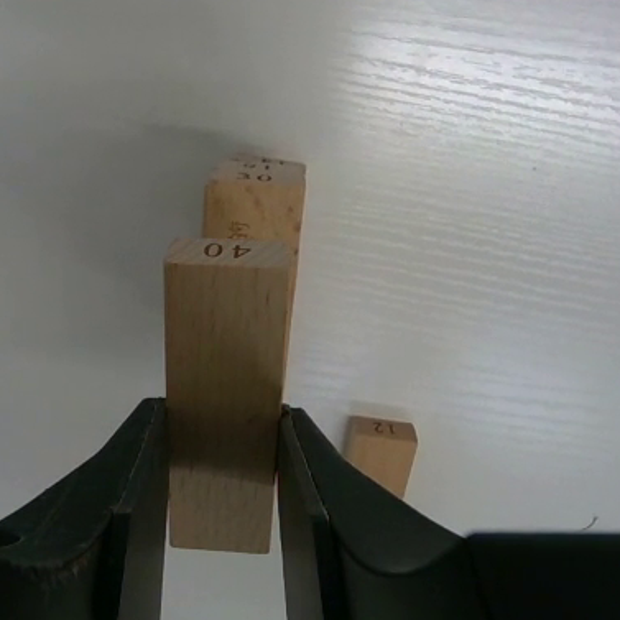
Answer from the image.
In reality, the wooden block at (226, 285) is 0.023 meters wide.
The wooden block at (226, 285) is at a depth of 0.121 meters.
